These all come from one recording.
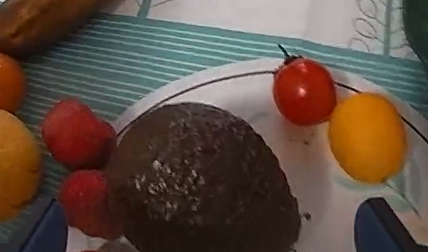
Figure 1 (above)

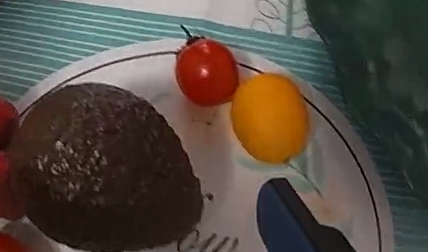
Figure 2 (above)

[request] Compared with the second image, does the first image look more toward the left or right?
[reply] Left
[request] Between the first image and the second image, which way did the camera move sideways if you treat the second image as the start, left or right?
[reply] Left
